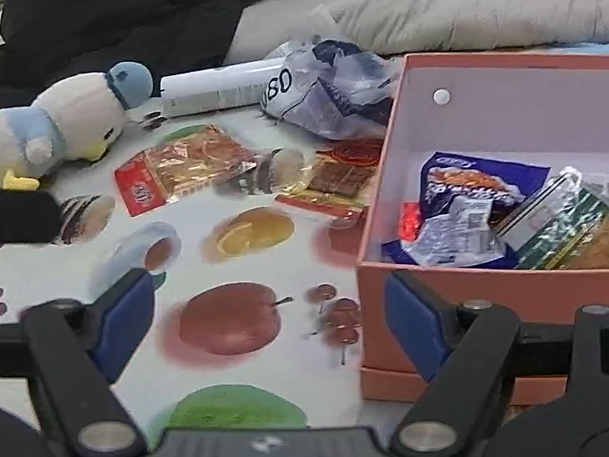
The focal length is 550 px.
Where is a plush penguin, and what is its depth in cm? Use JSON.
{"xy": [74, 121], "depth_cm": 64.1}
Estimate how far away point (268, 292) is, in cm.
44.1
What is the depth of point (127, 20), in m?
0.86
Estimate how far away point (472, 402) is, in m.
0.06
